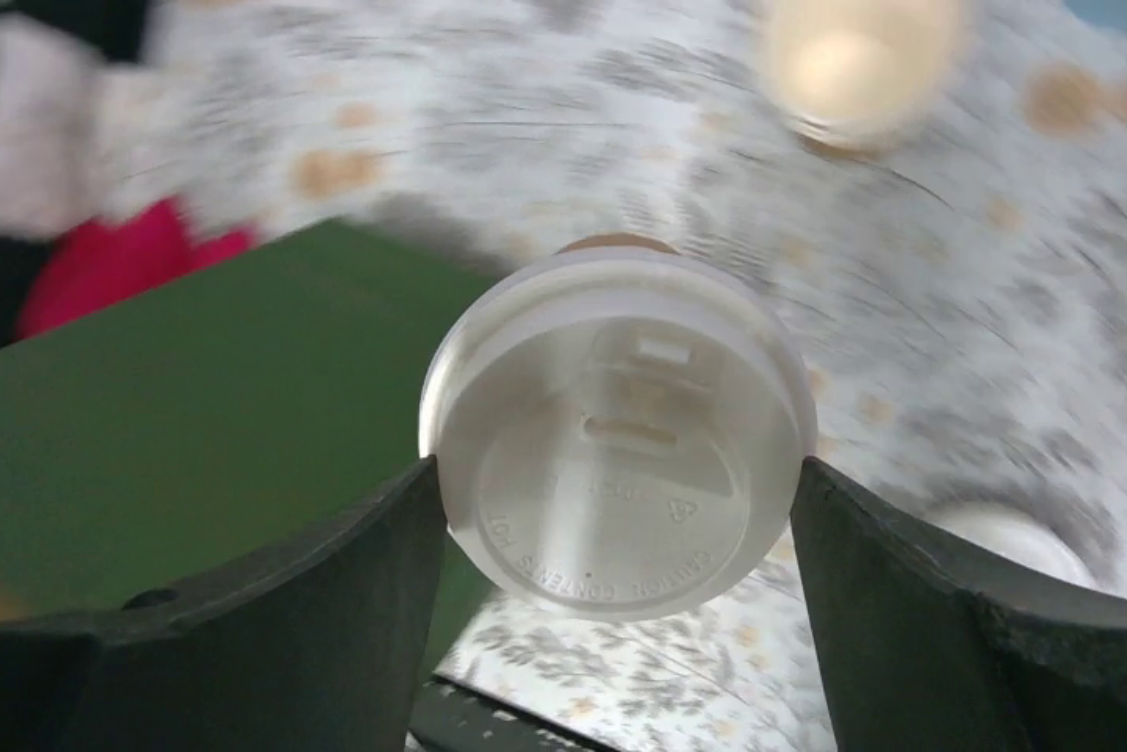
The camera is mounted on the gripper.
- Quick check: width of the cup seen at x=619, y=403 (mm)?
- That'd be about 79 mm.
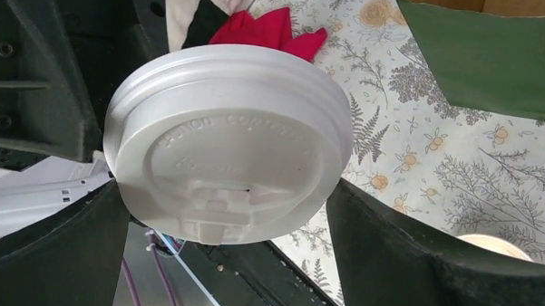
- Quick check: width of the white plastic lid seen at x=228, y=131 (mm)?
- That'd be about 76 mm.
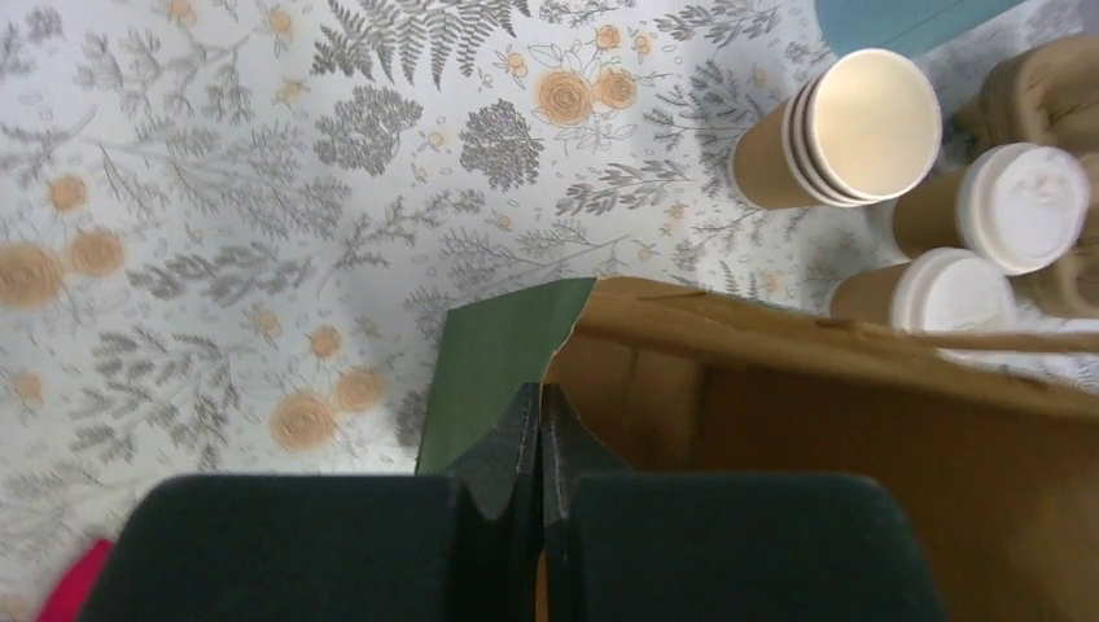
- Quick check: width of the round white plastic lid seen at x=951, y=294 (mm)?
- That'd be about 53 mm.
